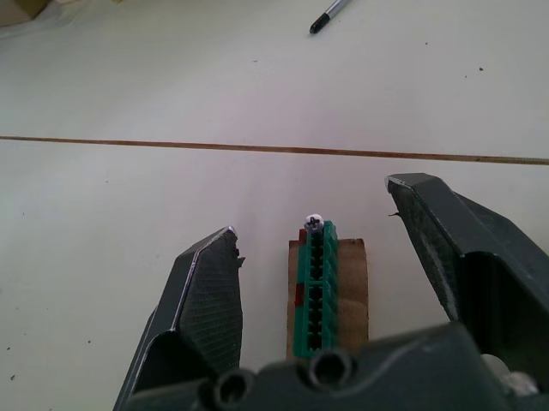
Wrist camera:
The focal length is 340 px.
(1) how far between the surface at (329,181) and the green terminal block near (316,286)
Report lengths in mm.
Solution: 49 mm
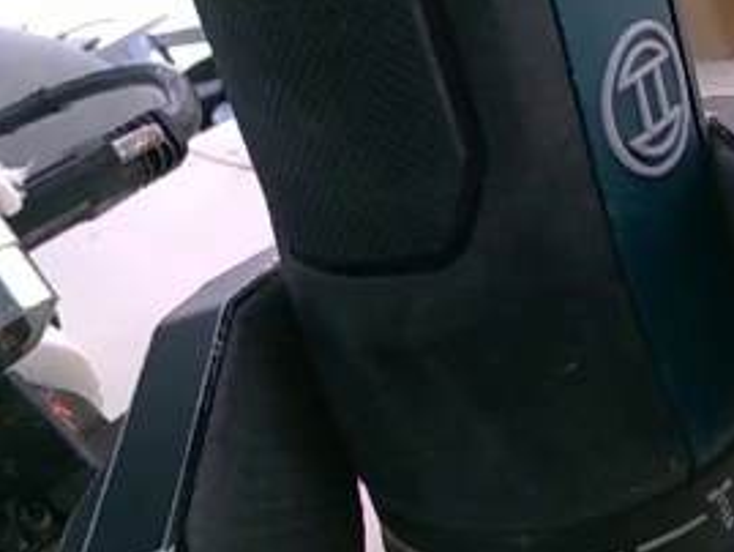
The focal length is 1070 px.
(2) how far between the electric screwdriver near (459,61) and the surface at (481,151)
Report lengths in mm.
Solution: 6 mm
